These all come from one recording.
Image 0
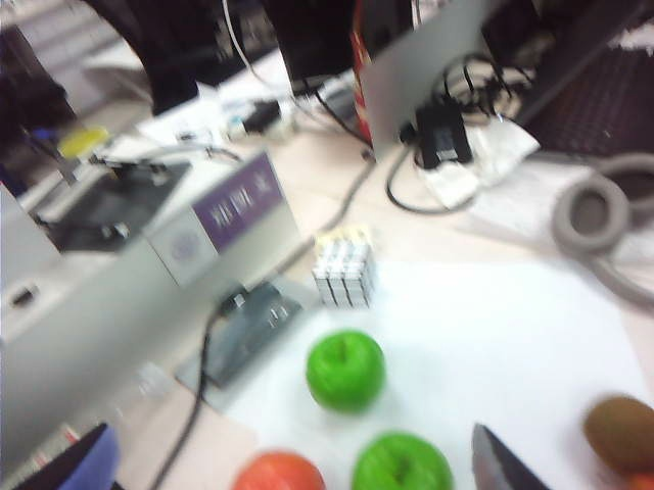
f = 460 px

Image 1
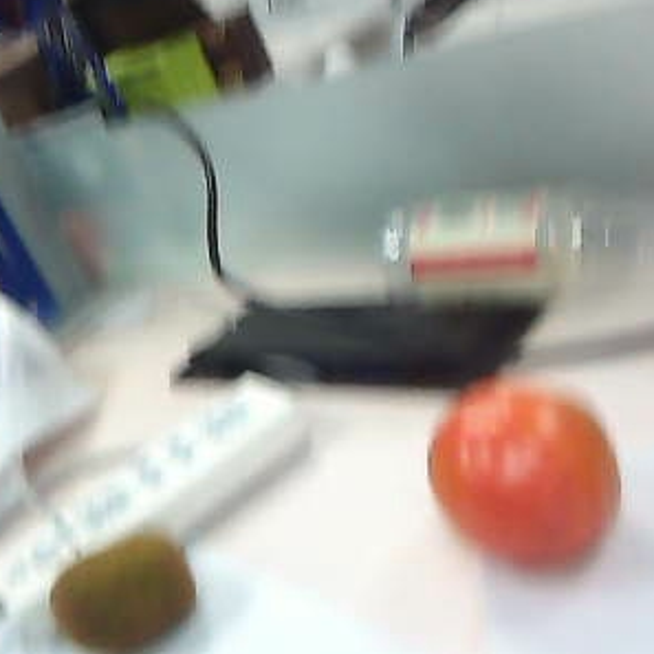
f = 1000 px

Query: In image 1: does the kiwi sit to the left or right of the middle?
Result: left
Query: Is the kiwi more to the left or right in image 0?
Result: right
